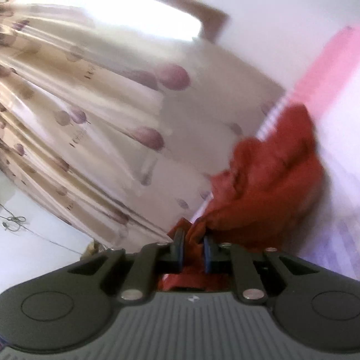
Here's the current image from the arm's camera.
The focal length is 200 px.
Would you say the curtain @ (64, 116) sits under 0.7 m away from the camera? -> nope
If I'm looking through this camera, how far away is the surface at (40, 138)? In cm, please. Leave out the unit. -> 104
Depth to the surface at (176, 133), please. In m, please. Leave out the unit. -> 0.82
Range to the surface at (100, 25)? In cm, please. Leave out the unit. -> 63
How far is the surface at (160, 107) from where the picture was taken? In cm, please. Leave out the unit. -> 78
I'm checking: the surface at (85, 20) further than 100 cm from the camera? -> nope
